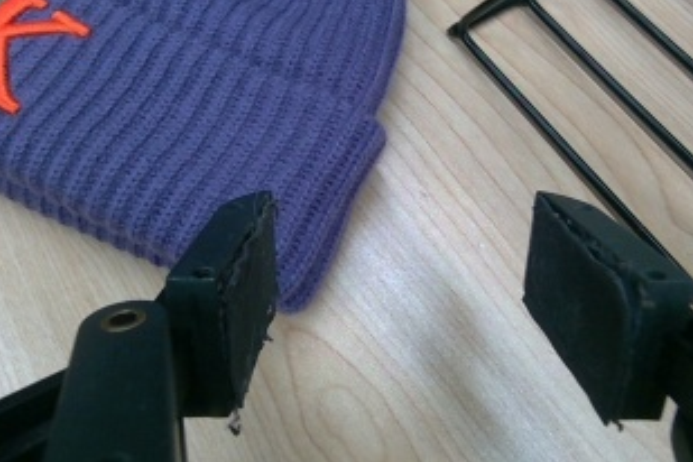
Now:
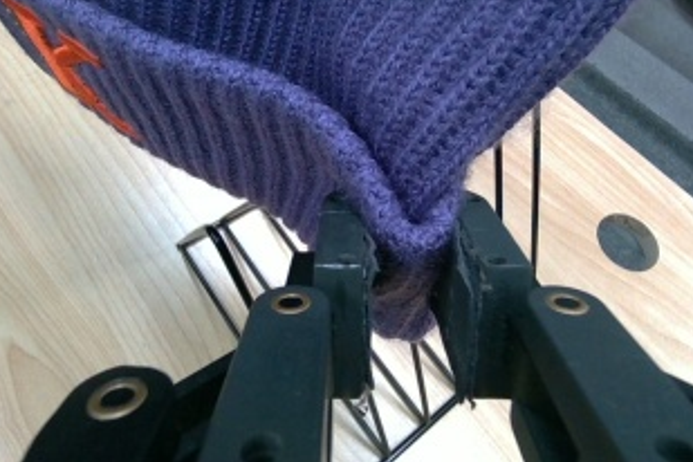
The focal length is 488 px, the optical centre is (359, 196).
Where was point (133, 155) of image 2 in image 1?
out of view
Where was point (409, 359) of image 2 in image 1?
out of view
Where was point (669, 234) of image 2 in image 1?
out of view
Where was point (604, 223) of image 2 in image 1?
out of view
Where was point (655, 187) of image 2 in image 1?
out of view
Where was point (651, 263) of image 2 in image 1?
out of view
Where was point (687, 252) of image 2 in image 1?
out of view
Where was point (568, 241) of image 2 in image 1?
out of view
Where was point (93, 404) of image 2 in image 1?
on the gripper
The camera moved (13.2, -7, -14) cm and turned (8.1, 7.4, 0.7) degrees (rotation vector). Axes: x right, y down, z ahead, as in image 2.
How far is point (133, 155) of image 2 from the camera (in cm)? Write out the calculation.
Same point in image 1: out of view, so can't triangulate
Estimated depth ≈ 36.5 cm
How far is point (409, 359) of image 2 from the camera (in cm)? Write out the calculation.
Same point in image 1: out of view, so can't triangulate
Estimated depth ≈ 31.1 cm
